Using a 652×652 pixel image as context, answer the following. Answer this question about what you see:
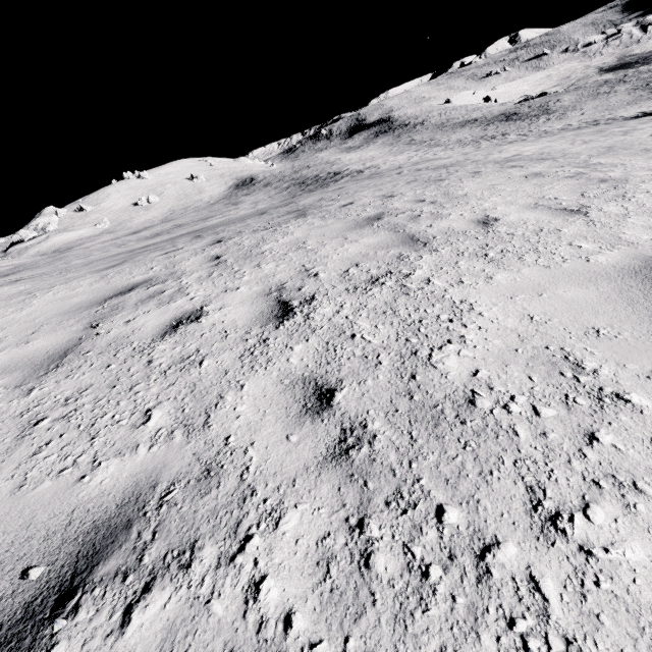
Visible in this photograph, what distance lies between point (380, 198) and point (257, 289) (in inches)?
211

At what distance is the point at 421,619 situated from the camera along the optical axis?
102cm

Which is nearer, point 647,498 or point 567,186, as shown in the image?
point 647,498

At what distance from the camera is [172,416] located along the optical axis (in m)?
2.07

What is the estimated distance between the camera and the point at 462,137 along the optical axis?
5928 cm

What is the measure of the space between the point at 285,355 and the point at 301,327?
1.31 feet

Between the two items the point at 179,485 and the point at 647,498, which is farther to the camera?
the point at 179,485

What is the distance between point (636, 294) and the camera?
239cm

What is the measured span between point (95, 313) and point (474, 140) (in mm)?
60037

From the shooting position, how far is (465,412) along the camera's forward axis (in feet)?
5.53

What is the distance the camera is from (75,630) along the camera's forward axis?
1151 mm

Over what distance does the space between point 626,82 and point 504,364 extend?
80.3m

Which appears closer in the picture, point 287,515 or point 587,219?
point 287,515

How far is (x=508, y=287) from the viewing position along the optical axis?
9.14 feet

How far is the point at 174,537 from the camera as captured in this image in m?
1.38

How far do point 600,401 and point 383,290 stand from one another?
6.15 feet

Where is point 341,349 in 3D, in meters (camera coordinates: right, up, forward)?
(0.12, -0.17, 2.38)

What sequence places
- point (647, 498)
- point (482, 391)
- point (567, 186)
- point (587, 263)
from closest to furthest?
point (647, 498) < point (482, 391) < point (587, 263) < point (567, 186)

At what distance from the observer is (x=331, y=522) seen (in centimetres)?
132

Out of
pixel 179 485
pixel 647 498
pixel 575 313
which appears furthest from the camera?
pixel 575 313

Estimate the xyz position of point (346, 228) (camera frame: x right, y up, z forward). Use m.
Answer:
(0.36, 1.67, 5.60)

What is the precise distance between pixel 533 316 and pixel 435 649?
6.86 ft

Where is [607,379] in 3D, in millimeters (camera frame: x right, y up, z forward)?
(1492, -283, 1727)
